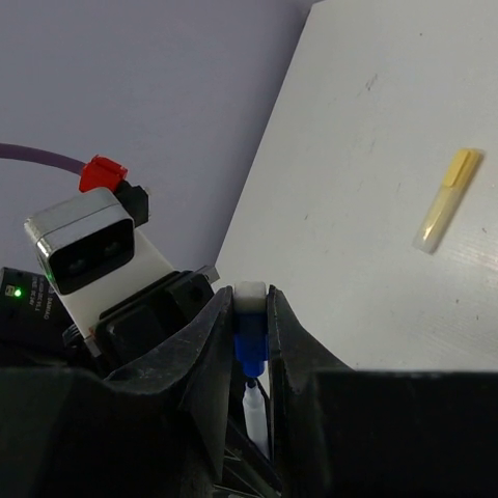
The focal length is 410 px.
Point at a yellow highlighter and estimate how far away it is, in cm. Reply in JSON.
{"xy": [466, 161], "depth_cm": 42.4}
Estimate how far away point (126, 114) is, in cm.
70.9
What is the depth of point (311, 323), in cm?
56.7
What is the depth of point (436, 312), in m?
0.424
